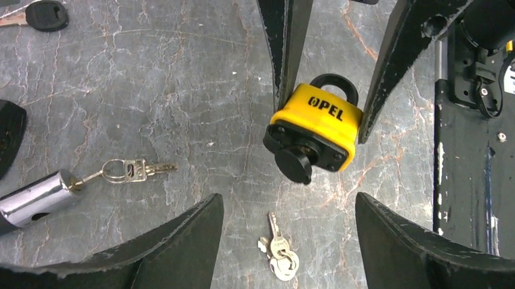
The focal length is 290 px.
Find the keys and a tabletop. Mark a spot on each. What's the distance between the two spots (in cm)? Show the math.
Keys: at (278, 247), depth ≈ 24.3 cm
Tabletop: at (169, 81), depth ≈ 25.8 cm
Offset in the image plane ≈ 17.2 cm
Depth offset = 25.8 − 24.3 = 1.5 cm
Straight-line distance = √(offset in the image plane² + depth offset²) = √(17.2² + 1.5²) = 17.3 cm
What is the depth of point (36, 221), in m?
0.212
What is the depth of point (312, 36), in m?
0.304
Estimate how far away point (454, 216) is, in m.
0.297
